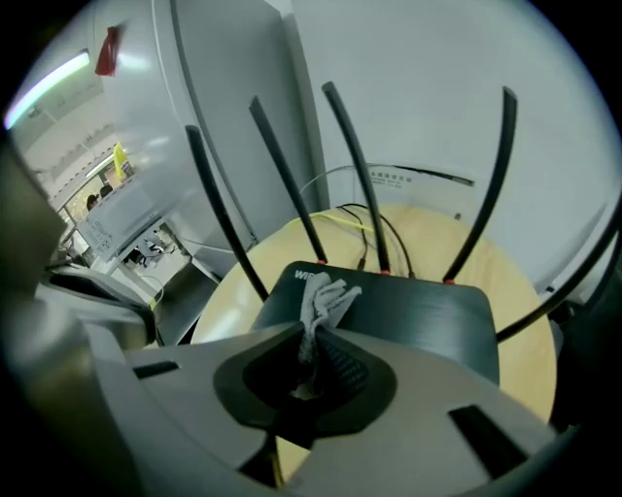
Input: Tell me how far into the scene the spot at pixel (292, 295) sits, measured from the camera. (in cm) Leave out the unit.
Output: 15.8
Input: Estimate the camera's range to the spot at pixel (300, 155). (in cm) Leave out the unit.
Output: 56.1
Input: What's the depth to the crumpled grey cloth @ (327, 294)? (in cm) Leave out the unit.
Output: 12.0
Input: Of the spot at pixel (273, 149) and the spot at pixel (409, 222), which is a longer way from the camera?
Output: spot at pixel (409, 222)
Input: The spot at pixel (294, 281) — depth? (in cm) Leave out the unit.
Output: 17.1
